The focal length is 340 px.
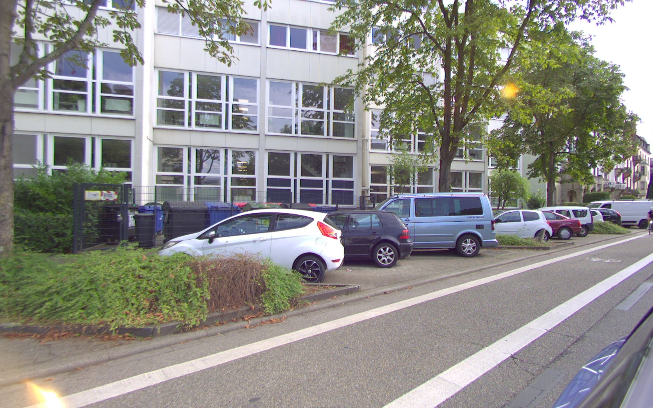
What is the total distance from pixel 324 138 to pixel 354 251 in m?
11.1

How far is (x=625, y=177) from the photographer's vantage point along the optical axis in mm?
61304

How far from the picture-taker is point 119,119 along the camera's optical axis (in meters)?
14.8

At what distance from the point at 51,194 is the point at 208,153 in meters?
11.5

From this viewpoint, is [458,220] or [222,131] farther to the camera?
[222,131]

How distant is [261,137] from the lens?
17.9 metres

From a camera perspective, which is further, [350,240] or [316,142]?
[316,142]

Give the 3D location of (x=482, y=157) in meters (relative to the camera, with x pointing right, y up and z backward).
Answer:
(13.18, 3.40, -27.71)

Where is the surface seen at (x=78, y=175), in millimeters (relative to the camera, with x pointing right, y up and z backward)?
(-7696, 744, -10665)

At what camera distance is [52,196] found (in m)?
9.29

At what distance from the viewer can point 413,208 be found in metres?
10.7

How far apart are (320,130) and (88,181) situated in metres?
11.6

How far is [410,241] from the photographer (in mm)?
8488

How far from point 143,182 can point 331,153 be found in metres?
9.45

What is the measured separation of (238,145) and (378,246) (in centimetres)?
1150

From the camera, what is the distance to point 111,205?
11258 mm

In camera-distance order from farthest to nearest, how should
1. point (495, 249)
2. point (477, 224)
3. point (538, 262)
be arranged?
point (495, 249), point (477, 224), point (538, 262)

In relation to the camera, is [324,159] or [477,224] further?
[324,159]

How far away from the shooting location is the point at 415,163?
24.1m

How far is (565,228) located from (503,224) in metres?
4.21

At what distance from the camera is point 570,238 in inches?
646

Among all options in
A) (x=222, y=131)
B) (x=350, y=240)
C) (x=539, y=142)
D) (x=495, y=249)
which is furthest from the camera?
(x=539, y=142)

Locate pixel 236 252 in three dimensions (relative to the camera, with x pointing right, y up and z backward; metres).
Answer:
(-1.65, -0.97, -6.50)
